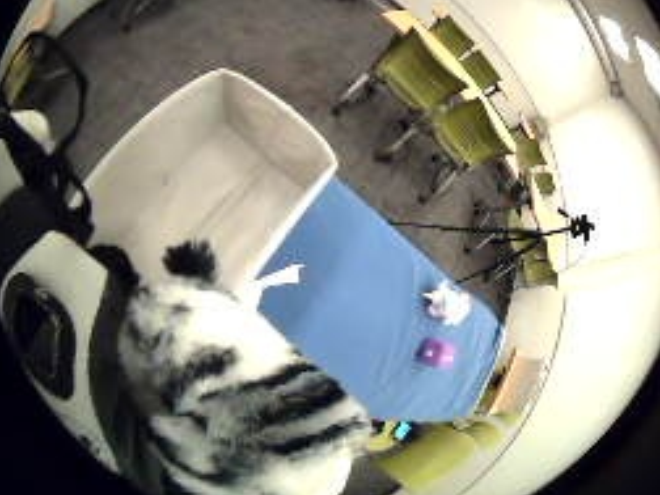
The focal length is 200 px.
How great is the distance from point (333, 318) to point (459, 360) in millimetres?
404

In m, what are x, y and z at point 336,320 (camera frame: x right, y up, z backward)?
(0.012, -0.144, -0.379)

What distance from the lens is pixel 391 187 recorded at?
128.8 cm

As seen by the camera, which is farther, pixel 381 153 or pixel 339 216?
pixel 381 153

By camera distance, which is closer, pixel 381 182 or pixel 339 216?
pixel 339 216

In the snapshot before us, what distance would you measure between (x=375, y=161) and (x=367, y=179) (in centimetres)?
17.0

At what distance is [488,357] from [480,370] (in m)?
0.049

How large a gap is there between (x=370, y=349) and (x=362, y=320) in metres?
0.069

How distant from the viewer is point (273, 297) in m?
0.358

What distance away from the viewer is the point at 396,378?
399mm

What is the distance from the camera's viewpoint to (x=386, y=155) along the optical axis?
130.5cm

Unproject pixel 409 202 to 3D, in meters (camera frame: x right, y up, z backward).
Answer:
(0.564, 0.303, -1.305)

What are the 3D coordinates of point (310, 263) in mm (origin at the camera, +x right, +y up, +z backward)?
(-37, -30, -376)

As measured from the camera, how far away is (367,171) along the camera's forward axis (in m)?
1.259

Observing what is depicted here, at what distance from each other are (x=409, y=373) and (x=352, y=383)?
141 mm

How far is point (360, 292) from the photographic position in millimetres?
393

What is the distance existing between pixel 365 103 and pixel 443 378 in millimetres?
1763

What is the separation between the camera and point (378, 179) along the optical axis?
127.1 centimetres

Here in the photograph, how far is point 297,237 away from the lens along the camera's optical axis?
0.375 m

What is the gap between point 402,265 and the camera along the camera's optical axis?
41.8cm

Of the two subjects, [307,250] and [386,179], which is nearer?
[307,250]
